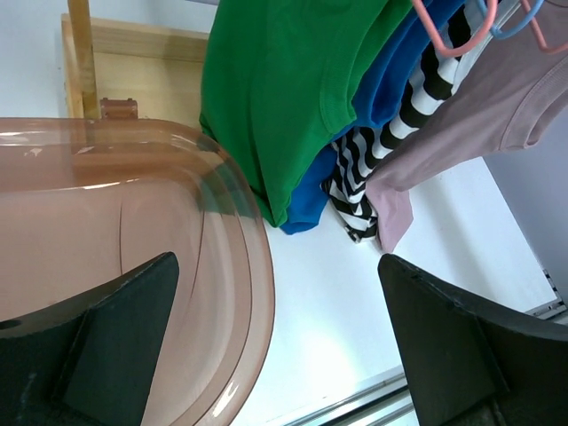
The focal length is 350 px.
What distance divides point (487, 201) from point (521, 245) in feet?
0.381

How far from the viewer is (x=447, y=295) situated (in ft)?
0.314

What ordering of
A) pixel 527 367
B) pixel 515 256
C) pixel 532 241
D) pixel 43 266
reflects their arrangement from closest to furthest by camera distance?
pixel 527 367, pixel 43 266, pixel 515 256, pixel 532 241

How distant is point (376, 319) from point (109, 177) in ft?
1.373

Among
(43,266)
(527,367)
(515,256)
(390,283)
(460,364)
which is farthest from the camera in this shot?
(515,256)

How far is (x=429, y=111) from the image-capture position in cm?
36.5

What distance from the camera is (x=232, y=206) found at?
1.306 feet

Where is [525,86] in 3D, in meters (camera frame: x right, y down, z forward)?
(0.257, -0.139, 0.365)

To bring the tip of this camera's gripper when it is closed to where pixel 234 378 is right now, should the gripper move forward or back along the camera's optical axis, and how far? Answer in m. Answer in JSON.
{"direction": "forward", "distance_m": 0.163}

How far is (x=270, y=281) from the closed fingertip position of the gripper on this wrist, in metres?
0.210

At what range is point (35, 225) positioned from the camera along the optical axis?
38.8 cm

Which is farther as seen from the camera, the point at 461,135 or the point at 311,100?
the point at 461,135

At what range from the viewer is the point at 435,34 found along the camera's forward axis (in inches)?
7.56

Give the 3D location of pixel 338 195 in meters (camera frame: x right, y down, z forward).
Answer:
(0.083, -0.032, 0.542)

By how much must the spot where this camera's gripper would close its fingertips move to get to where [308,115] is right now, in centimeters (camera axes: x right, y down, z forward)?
(2.3, -11.1, 16.8)

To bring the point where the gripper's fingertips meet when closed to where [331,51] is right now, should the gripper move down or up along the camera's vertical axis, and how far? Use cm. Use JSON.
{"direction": "up", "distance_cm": 14.8}

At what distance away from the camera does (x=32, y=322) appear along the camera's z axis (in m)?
0.074

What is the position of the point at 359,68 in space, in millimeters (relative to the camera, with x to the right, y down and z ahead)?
(58, -115, 268)

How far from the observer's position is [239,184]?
39.6cm

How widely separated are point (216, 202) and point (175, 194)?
0.240 feet

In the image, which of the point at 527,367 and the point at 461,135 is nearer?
the point at 527,367

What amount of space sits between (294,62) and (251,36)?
0.097 meters

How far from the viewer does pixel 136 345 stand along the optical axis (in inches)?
4.17

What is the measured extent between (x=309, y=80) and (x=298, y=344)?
327 millimetres

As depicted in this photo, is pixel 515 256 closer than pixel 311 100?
No

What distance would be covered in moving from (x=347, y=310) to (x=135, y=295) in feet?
1.436

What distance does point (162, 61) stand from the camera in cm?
55.1
